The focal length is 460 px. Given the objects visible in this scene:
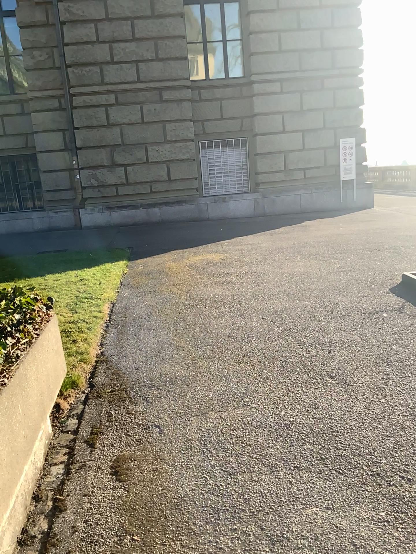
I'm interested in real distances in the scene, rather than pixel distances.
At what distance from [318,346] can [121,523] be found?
2.03 metres

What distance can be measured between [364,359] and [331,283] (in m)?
1.82

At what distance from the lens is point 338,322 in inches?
155

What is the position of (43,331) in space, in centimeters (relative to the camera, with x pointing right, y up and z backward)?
(-92, -34, -258)

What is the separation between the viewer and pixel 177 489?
2139 mm

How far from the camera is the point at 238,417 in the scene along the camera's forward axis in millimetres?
2670

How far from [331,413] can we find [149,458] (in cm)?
105

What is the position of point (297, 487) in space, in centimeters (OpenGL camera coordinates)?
(41, -99, -210)

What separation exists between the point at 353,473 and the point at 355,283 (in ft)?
9.85

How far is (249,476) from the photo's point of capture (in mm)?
2186

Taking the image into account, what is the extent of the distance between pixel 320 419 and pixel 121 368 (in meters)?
1.53

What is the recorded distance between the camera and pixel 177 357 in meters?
3.53

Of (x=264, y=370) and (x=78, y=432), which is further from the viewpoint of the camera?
(x=264, y=370)

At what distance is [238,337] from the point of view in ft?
12.5

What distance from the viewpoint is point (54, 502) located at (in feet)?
6.98

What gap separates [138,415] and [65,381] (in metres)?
0.74

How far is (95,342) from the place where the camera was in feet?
12.6

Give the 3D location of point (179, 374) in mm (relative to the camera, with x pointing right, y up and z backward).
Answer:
(-192, -733, -3256)

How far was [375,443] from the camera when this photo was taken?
2.34m
